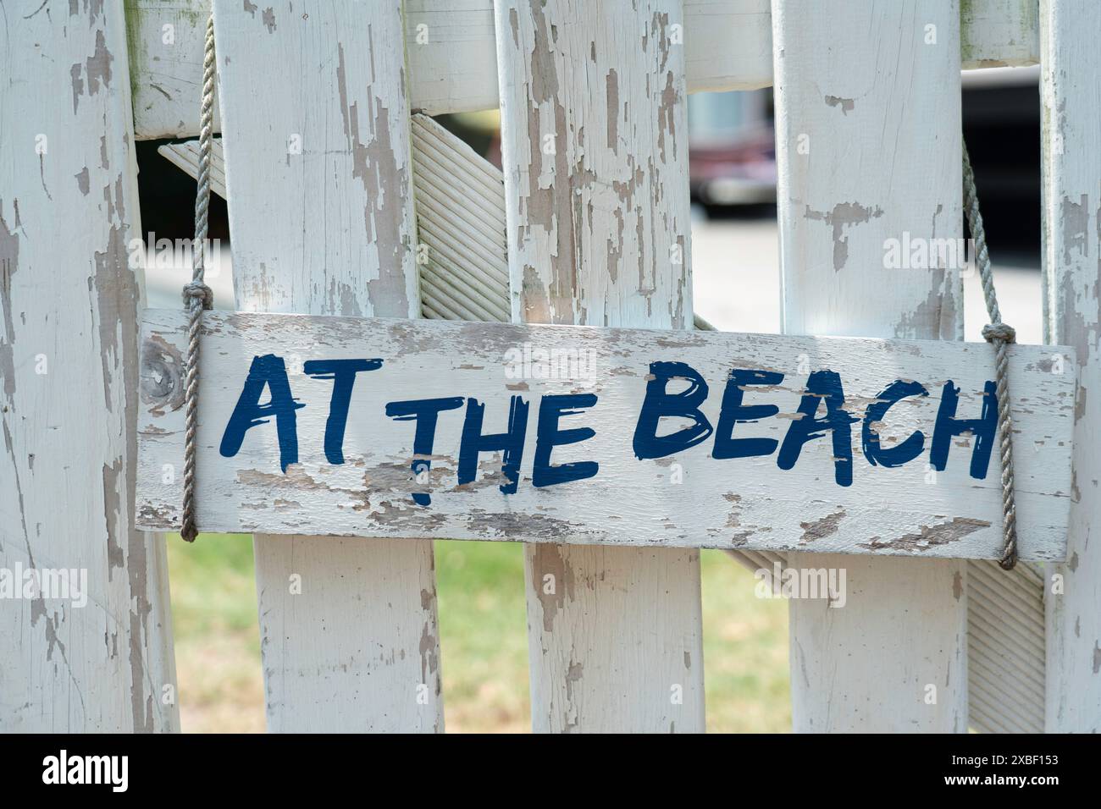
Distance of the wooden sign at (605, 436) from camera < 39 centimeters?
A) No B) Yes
A
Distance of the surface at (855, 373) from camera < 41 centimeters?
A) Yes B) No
B
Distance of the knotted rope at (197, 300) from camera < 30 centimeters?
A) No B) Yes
A
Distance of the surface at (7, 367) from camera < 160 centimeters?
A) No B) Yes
B
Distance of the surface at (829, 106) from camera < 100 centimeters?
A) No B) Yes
B
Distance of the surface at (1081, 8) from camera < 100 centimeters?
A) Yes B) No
A
